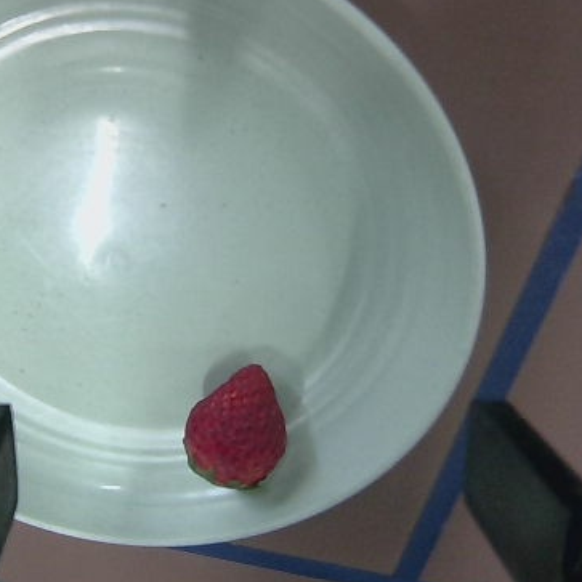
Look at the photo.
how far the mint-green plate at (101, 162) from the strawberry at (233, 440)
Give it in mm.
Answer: The segment joining the mint-green plate at (101, 162) and the strawberry at (233, 440) has a length of 91 millimeters.
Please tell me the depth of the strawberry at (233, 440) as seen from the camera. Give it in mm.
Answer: In this image, the depth of the strawberry at (233, 440) is roughly 224 millimeters.
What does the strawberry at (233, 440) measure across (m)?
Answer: The real width of the strawberry at (233, 440) is roughly 0.034 meters.
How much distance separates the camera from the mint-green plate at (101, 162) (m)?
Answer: The distance between the lens and the mint-green plate at (101, 162) is 0.210 meters.
